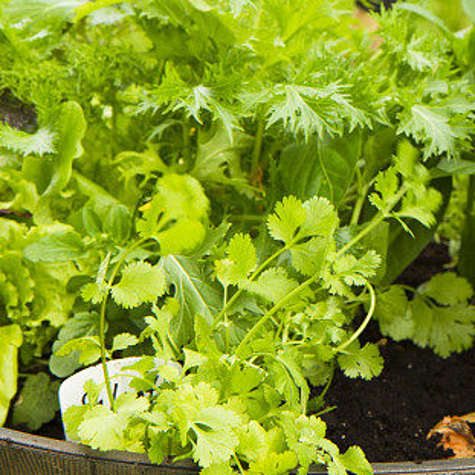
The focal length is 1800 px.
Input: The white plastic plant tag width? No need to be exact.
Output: ~25 mm.
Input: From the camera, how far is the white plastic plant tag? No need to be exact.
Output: ~1096 mm.
